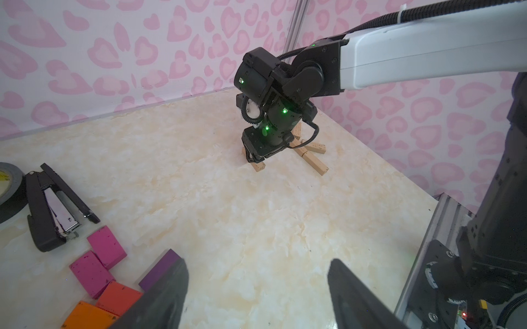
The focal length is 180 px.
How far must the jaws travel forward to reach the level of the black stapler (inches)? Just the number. 7.1
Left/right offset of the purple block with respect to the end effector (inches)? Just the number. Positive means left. +6.1
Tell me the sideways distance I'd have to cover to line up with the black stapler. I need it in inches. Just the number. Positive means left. +13.2
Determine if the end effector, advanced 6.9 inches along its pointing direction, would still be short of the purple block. No.
